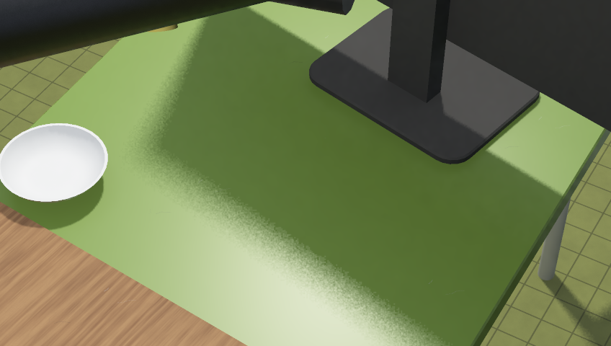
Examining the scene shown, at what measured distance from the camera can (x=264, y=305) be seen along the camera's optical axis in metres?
1.333

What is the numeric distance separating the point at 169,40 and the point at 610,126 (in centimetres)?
52.1

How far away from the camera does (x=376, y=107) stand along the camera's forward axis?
1512mm

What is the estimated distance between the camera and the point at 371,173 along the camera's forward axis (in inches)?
57.34

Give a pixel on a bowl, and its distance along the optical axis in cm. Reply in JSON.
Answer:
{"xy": [52, 162], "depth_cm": 145.8}

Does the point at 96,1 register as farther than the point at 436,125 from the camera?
No

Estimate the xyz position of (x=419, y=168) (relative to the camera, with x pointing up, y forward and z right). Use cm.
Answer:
(0.5, 146.2, 12.0)

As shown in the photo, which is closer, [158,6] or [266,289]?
[158,6]

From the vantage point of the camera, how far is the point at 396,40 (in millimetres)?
1493

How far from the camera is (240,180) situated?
4.749ft

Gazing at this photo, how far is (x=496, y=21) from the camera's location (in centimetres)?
141.0

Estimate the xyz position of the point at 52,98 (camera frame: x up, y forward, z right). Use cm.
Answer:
(14.2, 264.4, -48.2)

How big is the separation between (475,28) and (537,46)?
3.06 inches

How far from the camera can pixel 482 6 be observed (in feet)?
4.631

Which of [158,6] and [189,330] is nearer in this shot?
[158,6]

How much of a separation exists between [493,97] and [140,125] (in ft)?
1.269

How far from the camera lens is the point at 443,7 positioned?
1.434m

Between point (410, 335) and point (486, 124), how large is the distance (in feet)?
0.961
